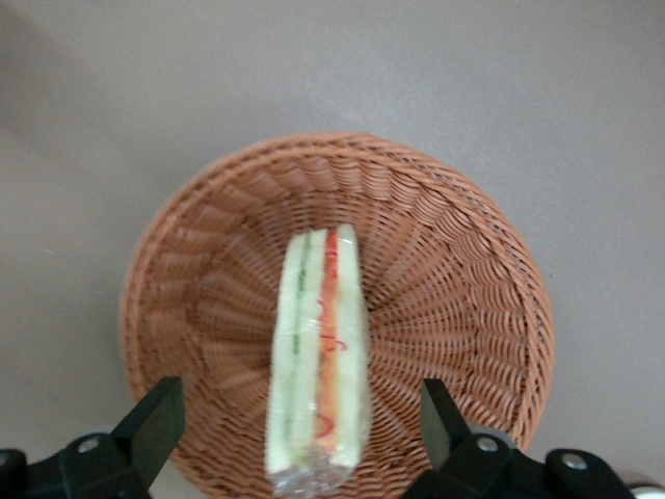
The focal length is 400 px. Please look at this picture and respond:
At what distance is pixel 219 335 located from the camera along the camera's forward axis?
1.053ft

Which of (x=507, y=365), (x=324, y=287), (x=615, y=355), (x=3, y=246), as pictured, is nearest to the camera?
(x=324, y=287)

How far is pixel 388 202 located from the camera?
29.4 cm

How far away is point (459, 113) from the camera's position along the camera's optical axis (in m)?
0.288

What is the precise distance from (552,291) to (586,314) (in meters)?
0.032

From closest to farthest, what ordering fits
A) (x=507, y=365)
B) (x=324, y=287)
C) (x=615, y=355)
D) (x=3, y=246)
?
(x=324, y=287), (x=507, y=365), (x=615, y=355), (x=3, y=246)

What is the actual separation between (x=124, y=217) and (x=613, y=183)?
1.220ft

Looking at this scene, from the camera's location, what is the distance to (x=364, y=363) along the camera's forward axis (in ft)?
0.766

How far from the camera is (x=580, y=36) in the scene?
0.273 meters

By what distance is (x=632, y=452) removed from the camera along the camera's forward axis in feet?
1.043

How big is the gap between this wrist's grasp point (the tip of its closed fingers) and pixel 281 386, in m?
0.059

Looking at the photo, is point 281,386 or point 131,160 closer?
point 281,386

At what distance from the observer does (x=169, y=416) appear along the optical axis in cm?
13.5

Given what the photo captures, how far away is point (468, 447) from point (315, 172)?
0.662ft

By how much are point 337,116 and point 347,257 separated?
10.8 cm

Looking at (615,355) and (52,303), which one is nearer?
(615,355)

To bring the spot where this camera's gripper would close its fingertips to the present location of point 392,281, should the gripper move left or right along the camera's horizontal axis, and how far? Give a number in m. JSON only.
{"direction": "right", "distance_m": 0.054}

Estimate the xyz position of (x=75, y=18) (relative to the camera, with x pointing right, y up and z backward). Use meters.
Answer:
(-0.194, 0.177, -0.300)

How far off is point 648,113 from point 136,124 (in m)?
0.371

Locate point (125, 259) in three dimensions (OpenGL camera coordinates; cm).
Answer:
(-17.3, -0.4, -33.0)

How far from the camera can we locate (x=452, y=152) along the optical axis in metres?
0.292

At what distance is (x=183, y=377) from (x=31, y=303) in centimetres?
15.5

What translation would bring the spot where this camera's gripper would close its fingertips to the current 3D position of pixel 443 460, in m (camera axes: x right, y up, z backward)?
(0.043, -0.006, 0.049)

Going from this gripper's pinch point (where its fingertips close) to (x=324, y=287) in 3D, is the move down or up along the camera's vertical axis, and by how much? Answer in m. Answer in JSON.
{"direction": "up", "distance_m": 0.032}

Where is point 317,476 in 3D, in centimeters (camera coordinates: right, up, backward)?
(-0.9, -11.0, -19.9)

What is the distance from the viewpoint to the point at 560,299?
303 millimetres

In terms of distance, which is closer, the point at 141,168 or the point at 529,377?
the point at 529,377
